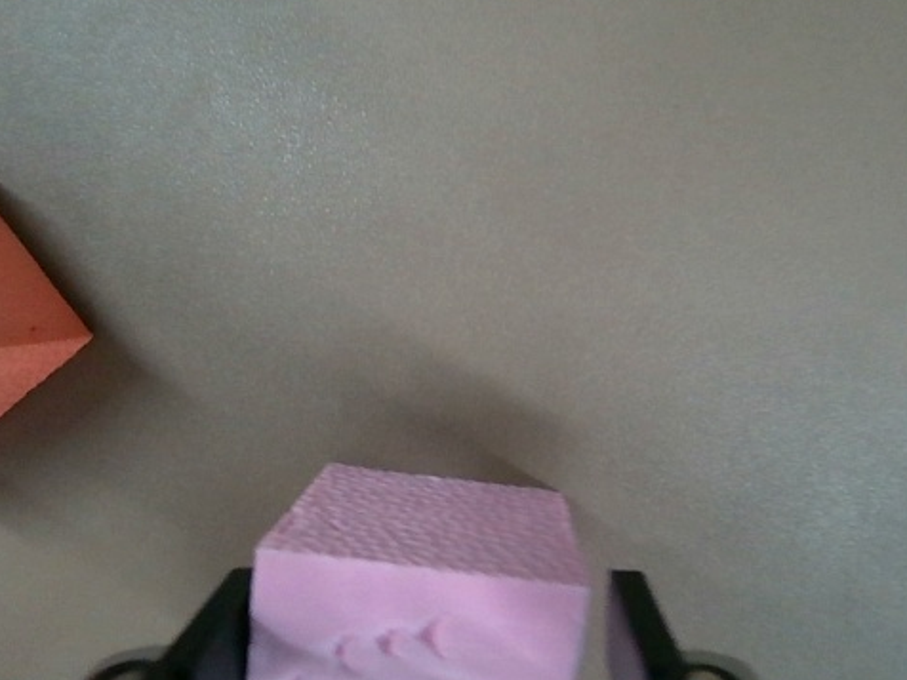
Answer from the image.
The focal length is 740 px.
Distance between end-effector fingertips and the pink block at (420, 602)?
Looks like 38 mm.
